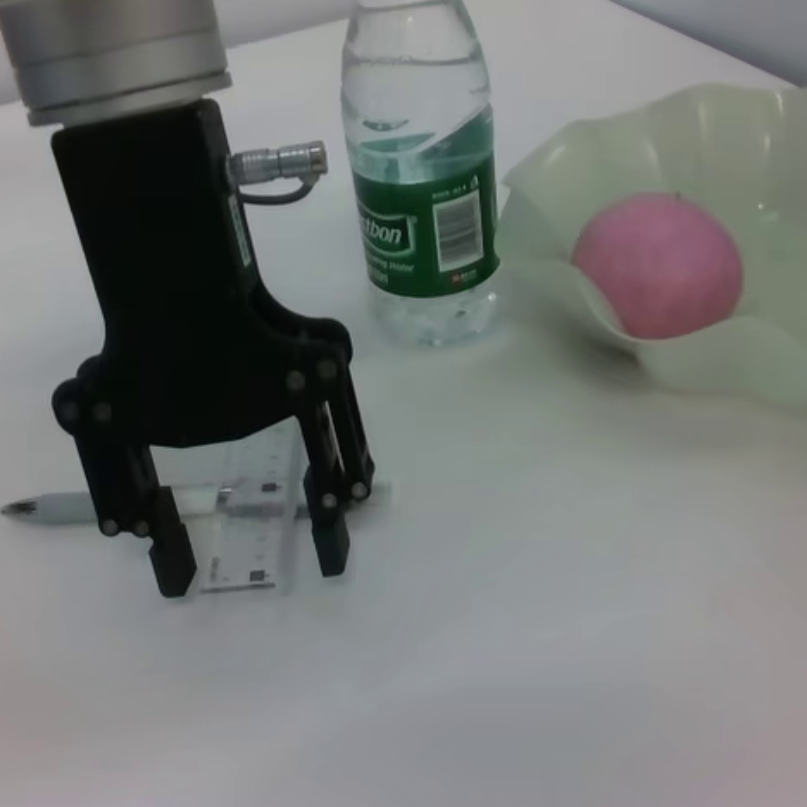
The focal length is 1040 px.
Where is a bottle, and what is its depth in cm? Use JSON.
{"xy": [423, 183], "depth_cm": 41.0}
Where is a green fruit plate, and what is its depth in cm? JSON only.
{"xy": [792, 362], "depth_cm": 35.1}
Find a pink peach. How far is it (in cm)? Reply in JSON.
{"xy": [657, 262], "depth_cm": 39.9}
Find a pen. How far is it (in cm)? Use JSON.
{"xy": [69, 506], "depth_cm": 40.1}
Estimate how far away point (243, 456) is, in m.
0.419
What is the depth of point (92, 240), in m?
0.274
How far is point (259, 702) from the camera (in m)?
0.323
